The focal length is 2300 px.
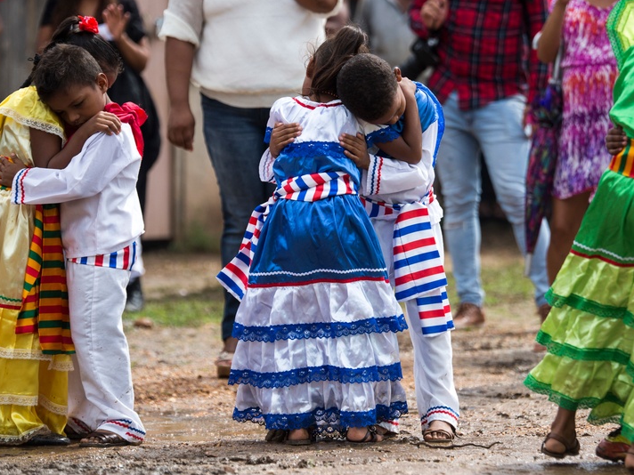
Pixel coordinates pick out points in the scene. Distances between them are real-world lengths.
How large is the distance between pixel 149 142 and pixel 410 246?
6.46 m

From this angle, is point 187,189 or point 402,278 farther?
point 187,189

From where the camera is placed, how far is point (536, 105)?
1177 centimetres

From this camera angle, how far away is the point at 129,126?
848 centimetres

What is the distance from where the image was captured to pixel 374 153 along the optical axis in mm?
8210

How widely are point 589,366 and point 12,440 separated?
7.33 ft

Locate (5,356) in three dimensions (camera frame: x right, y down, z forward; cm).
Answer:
(-109, 42, 808)

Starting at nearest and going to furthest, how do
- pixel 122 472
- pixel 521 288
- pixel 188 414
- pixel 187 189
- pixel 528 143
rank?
1. pixel 122 472
2. pixel 188 414
3. pixel 528 143
4. pixel 521 288
5. pixel 187 189

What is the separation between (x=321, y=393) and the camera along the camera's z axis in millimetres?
8014

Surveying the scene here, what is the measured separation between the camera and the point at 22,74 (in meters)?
18.8

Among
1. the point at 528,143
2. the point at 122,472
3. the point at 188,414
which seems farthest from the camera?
the point at 528,143

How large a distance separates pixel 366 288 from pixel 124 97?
5.97 m

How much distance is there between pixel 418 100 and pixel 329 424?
1204mm

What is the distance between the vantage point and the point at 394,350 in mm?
8018

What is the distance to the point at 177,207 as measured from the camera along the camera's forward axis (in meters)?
20.4

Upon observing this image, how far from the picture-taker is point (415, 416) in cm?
916

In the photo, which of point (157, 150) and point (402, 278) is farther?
point (157, 150)

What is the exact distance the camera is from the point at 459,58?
13015 mm

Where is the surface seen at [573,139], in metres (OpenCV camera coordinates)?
(1.24, -0.48, 11.14)

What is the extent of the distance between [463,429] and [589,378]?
1.56 metres

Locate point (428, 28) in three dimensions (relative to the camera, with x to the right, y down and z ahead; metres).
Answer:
(0.63, -1.19, 13.01)

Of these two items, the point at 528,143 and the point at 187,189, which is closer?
the point at 528,143

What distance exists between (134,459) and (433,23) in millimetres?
5823
